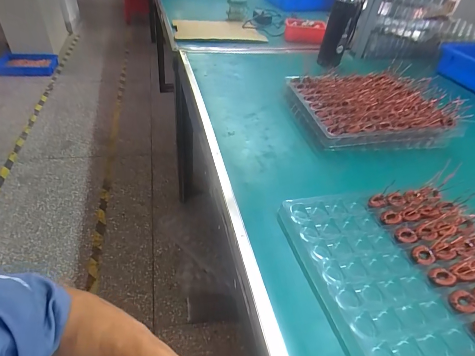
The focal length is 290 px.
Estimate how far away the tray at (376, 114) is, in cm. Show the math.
Endpoints: (291, 106), (465, 101)
Real span ≈ 40.7 cm
Span in pixels = sqrt((465 - 291)^2 + (106 - 101)^2) = 174 px
Depth = focal length * real span / span in pixels = 290 * 40.7 / 174 = 67.8 cm
